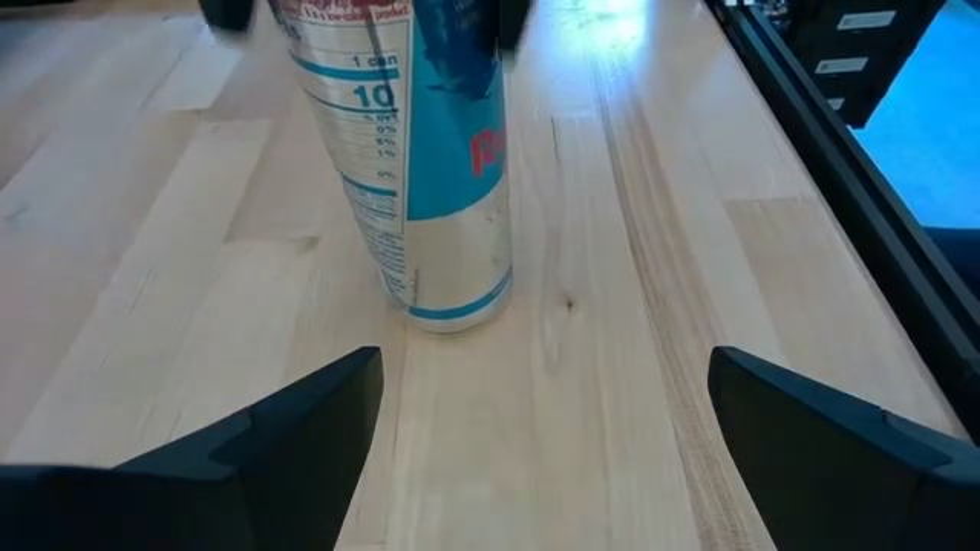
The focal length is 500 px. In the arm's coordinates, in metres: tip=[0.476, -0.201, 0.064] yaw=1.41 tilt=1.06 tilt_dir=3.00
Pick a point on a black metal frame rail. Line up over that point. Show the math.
Black metal frame rail: pixel (934, 303)
Spot straight below the gripper: (534, 473)
Error right in the image ≈ 0.152 m
Error up in the image ≈ 0.055 m
Image right, in the arm's axes = (cos(yaw), sin(yaw)) = (cos(1.41), sin(1.41)) = (0.160, 0.987)
Image up, in the arm's axes = (-sin(yaw), cos(yaw)) = (-0.987, 0.160)
Move = error right * image right + error up * image up = 0.152 * (0.160, 0.987) + 0.055 * (-0.987, 0.160) = (-0.030, 0.159) m
New position = tip + move = (0.476, -0.201) + (-0.030, 0.159) = (0.446, -0.042) m
Length of the move = sqrt((-0.030)^2 + 0.159^2) = 0.162 m
Lined up to begin with (within 0.02 m)? 0.162 >= 0.02, so no
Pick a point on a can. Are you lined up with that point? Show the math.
Can: pixel (395, 61)
Spot straight below the gripper: (534, 473)
Error right in the image ≈ -0.030 m
Error up in the image ≈ 0.051 m
Image right, in the arm's axes = (cos(yaw), sin(yaw)) = (cos(1.41), sin(1.41)) = (0.160, 0.987)
Image up, in the arm's axes = (-sin(yaw), cos(yaw)) = (-0.987, 0.160)
Move = error right * image right + error up * image up = -0.030 * (0.160, 0.987) + 0.051 * (-0.987, 0.160) = (-0.055, -0.021) m
New position = tip + move = (0.476, -0.201) + (-0.055, -0.021) = (0.421, -0.222) m
Length of the move = sqrt((-0.055)^2 + (-0.021)^2) = 0.059 m
Lined up (within 0.02 m)? 0.059 >= 0.02, so no
